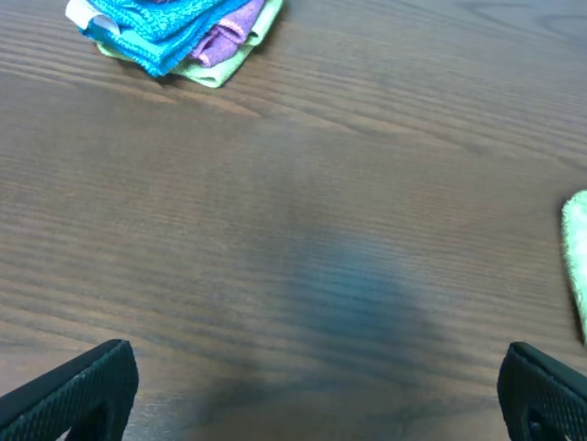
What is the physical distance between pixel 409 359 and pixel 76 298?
172 millimetres

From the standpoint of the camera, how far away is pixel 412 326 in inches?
8.43

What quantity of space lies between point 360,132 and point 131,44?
0.167 meters

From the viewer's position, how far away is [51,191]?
0.784 ft

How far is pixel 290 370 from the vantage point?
0.194 metres

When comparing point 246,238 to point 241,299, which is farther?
point 246,238

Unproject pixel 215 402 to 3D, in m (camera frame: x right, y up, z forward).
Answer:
(-0.035, -0.083, 0.183)

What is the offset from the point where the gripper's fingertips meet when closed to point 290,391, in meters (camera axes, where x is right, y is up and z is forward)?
(-0.006, -0.047, 0.094)

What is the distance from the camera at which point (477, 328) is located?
0.217m

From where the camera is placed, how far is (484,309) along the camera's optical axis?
22.4 cm

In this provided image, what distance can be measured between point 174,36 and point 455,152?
219 millimetres

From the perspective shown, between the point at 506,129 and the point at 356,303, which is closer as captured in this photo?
the point at 356,303

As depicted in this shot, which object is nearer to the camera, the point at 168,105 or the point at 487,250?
the point at 487,250

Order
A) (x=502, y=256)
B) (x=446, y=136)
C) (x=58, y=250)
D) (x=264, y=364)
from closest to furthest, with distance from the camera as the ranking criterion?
(x=264, y=364) → (x=58, y=250) → (x=502, y=256) → (x=446, y=136)

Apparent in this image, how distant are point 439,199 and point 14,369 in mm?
255

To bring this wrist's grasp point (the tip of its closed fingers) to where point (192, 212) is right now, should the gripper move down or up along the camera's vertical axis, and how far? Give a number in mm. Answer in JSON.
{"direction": "up", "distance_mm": 39}

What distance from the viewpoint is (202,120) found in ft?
0.941

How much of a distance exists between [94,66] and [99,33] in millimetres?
51

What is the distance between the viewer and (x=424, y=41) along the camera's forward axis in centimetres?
38.7

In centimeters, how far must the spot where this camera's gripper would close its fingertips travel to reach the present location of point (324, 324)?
11.7

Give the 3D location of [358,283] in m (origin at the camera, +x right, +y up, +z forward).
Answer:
(0.038, -0.036, 0.225)

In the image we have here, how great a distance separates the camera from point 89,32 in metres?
0.264

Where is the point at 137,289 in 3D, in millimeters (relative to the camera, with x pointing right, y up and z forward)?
(-81, -36, 210)

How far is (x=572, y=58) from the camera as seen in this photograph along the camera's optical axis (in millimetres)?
407

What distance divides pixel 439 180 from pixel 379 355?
0.138 metres

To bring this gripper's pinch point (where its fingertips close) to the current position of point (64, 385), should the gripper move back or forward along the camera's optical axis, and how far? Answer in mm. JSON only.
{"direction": "back", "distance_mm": 23}

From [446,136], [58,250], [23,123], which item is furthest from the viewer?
[446,136]
